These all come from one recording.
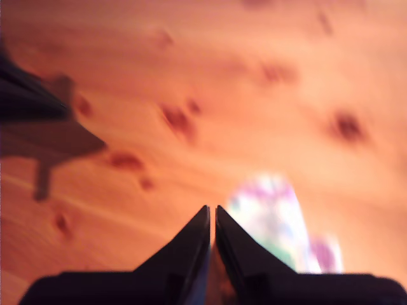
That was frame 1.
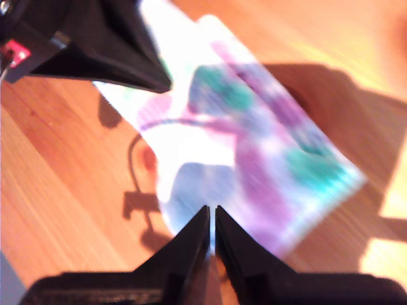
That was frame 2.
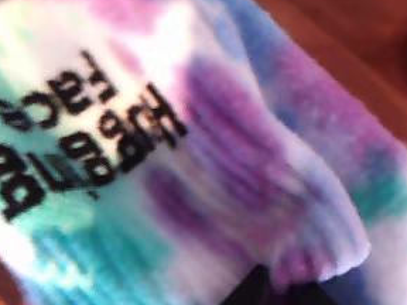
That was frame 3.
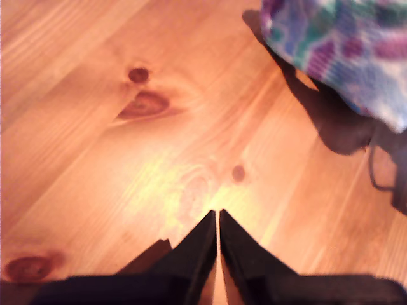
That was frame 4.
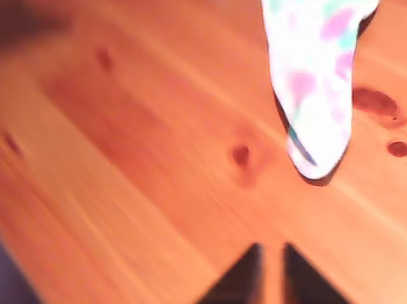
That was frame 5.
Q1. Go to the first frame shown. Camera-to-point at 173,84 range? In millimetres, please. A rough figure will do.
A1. around 385mm

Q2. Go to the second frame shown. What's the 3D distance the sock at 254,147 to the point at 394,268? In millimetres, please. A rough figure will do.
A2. around 100mm

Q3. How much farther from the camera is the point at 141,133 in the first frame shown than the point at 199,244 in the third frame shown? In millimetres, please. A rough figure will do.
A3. 241mm

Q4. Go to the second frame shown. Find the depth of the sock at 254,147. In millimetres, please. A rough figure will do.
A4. around 178mm

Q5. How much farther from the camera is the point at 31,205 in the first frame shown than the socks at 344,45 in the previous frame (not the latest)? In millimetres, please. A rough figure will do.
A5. 136mm

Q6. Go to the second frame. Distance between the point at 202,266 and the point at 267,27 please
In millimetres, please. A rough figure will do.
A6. around 144mm

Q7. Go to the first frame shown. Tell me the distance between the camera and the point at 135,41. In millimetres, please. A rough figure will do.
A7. around 429mm

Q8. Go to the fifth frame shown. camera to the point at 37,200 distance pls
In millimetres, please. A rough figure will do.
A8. around 383mm

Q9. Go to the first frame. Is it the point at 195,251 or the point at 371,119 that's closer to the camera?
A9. the point at 195,251

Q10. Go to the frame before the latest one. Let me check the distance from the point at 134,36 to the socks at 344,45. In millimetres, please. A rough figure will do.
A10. around 162mm

